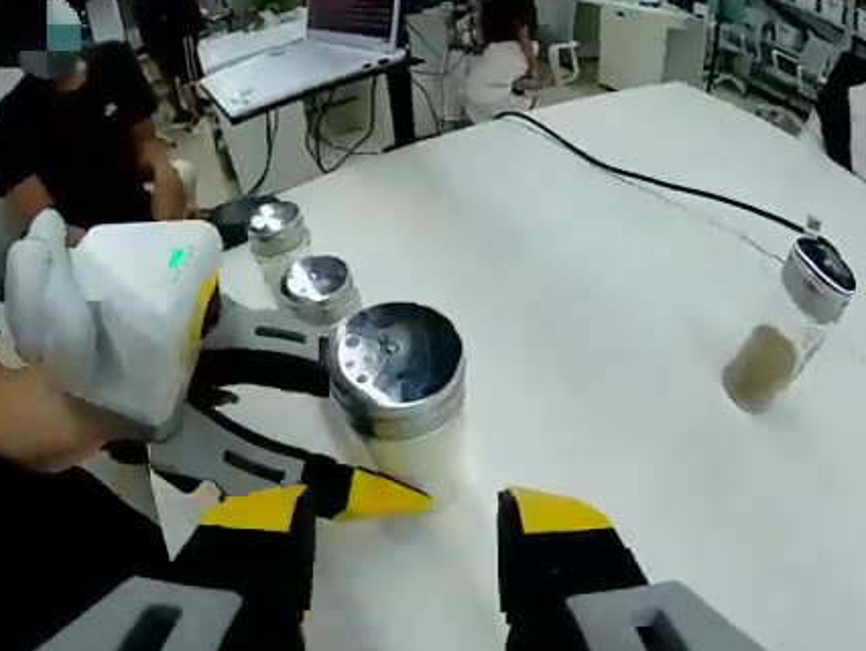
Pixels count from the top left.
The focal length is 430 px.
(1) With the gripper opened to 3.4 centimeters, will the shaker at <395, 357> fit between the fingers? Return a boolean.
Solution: false
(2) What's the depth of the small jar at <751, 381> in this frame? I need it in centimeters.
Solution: 22.5 centimeters
